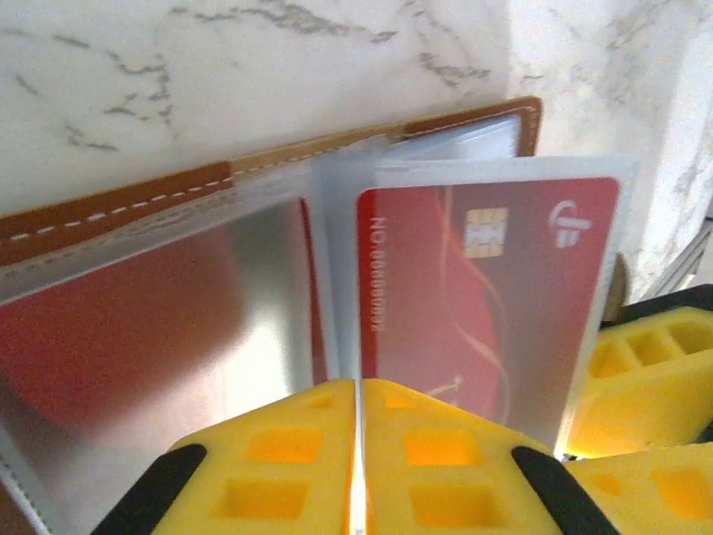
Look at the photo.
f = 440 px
**Give the depth of the red credit card @ (479, 301) relative to the camera. I need it in millimeters.**
Approx. 95 mm.

**Could you estimate how far pixel (373, 77) is from the camera (millimeters)?**
Approx. 93 mm.

**checking depth order, pixel (459, 334) or pixel (37, 472) nearer the camera?**
Pixel (37, 472).

**What is the distance between the camera and pixel (687, 372) (millimeters)?**
Approx. 109 mm.

**does pixel (601, 130) sit further than 90 mm away from the lens
Yes or no?**
Yes.

